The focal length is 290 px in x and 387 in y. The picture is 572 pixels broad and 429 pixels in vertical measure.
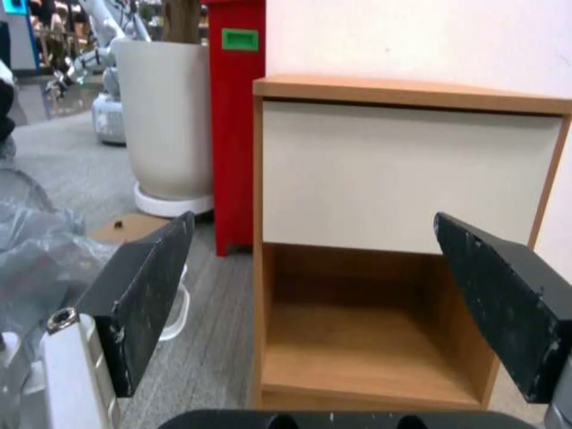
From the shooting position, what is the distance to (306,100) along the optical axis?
1.155ft

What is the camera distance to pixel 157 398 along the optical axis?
545mm

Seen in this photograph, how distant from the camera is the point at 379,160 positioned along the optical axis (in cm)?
36.9

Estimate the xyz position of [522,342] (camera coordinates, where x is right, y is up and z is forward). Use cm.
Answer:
(6.5, -2.6, 7.9)

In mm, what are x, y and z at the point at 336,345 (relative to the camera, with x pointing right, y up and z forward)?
(101, -193, 575)

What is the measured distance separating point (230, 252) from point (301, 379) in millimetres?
519

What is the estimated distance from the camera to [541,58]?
0.624 meters

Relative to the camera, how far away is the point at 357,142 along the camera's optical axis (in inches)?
14.32

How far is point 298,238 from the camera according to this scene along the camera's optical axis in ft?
1.335

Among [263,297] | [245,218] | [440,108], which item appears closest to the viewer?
[440,108]

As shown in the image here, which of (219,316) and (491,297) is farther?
(219,316)

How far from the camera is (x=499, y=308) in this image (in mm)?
87

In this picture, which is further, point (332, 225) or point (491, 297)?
point (332, 225)

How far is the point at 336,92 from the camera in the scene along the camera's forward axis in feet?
1.116

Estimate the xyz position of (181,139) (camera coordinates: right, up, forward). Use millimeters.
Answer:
(-337, 186, 947)

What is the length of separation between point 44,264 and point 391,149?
64.4 cm

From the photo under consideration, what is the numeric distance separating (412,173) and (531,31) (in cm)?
49.9

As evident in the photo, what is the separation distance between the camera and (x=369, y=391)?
1.639ft

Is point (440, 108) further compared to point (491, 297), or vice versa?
point (440, 108)

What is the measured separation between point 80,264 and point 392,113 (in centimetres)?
60.4

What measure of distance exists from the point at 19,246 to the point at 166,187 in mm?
479

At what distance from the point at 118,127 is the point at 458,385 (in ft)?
6.942

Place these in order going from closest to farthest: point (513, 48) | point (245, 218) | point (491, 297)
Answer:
point (491, 297) < point (513, 48) < point (245, 218)
